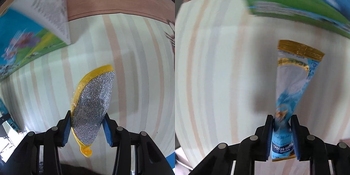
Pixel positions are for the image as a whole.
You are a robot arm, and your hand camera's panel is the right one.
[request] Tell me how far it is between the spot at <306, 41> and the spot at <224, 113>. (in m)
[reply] Roughly 0.110 m.
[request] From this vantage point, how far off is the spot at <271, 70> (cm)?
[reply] Roughly 9.5 cm.
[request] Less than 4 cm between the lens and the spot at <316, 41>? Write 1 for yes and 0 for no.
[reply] 0
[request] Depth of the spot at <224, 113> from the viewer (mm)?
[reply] Roughly 107 mm.
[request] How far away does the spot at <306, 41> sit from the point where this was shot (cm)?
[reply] Roughly 8.6 cm.
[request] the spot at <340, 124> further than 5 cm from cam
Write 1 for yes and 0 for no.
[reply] 1
